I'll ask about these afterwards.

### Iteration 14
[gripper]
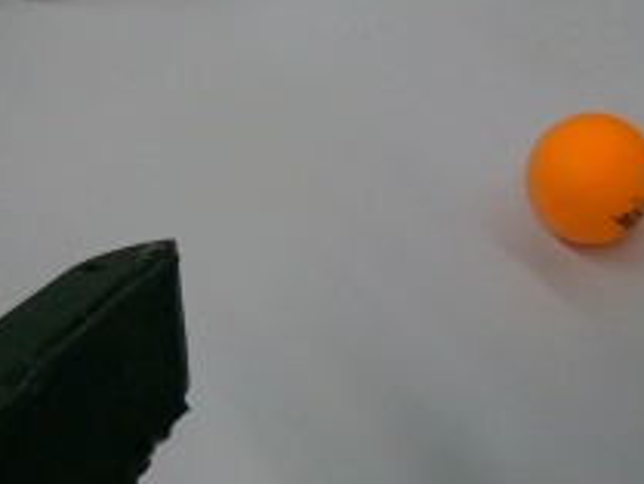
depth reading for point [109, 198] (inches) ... 10.5
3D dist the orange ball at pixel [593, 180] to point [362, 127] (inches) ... 4.0
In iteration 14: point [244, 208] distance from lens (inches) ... 9.8
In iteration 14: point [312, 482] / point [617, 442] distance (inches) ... 3.2

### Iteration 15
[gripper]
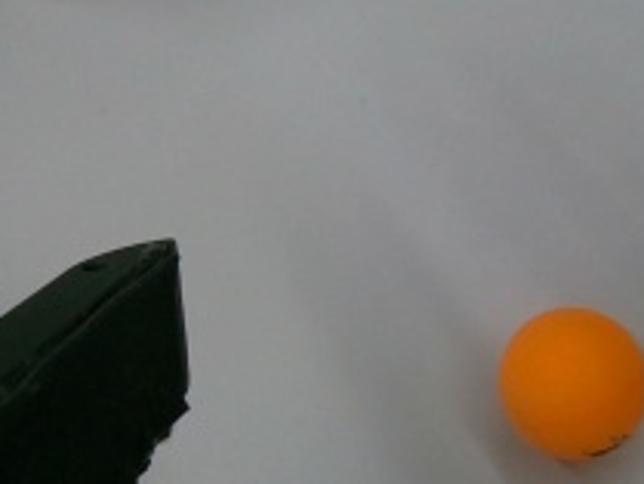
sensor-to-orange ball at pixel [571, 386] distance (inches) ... 6.5
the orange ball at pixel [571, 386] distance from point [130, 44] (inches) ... 9.1
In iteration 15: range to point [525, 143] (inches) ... 9.4
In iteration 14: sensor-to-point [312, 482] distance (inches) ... 7.2
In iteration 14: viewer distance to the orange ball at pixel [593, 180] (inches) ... 7.2
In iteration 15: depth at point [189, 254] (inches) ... 9.6
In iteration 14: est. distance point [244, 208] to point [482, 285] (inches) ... 3.6
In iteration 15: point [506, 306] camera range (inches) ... 8.3
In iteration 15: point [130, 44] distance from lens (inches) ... 11.8
